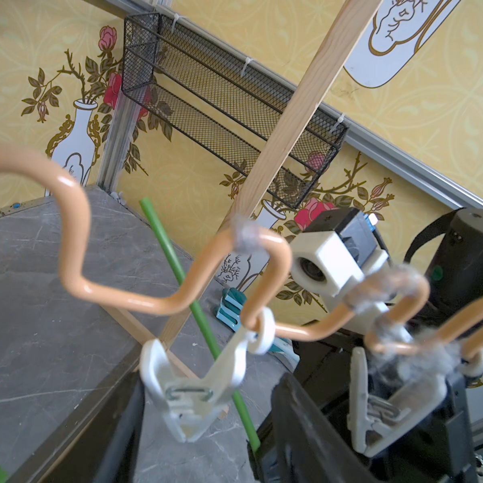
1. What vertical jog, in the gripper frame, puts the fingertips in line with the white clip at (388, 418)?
5.1 cm down
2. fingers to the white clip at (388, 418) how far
about 10.7 cm
